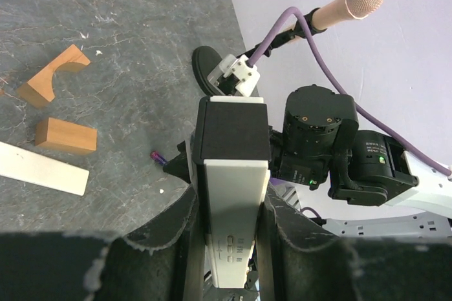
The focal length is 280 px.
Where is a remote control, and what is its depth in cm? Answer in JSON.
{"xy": [236, 230], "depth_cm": 11.6}
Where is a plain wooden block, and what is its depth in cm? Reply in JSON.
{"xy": [65, 134], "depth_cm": 27.4}
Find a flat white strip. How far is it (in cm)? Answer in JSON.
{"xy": [22, 165], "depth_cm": 25.5}
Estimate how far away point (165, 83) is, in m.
0.460
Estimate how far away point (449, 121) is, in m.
0.663
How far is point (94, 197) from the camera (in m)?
0.311
